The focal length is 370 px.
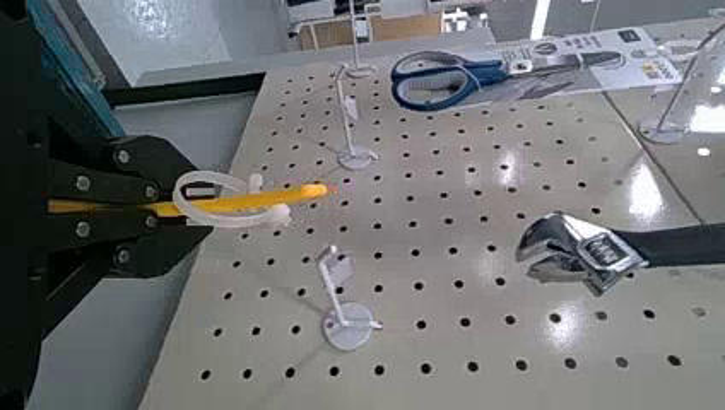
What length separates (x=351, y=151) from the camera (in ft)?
1.184

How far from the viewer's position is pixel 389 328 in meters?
0.249

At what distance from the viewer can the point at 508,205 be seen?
1.003ft

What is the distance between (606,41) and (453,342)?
267 millimetres

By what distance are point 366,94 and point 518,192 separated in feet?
0.725

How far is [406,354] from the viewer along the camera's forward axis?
9.32 inches

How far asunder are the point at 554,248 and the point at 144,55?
2.187m

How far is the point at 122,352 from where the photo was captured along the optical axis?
0.293 metres

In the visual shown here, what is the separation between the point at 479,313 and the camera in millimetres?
248

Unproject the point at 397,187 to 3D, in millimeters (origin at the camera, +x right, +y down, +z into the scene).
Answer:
(30, -18, 336)

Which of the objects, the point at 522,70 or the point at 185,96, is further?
the point at 185,96

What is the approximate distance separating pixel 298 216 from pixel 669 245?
0.837ft

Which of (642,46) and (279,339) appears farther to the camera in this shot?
(642,46)

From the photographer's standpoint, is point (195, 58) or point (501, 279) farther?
point (195, 58)

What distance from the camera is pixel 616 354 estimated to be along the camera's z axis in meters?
0.220

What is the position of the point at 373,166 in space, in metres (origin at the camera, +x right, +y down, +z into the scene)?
(0.009, -0.040, 0.358)

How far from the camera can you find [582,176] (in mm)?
316

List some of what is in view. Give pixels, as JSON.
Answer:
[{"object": "yellow handle", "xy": [274, 197]}]
